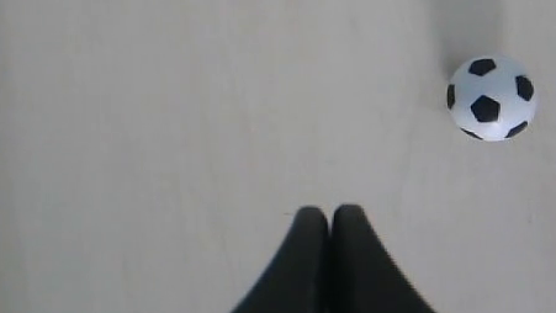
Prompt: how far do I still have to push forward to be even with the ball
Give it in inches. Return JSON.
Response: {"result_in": 4.6}

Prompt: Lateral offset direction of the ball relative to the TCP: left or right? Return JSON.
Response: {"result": "right"}

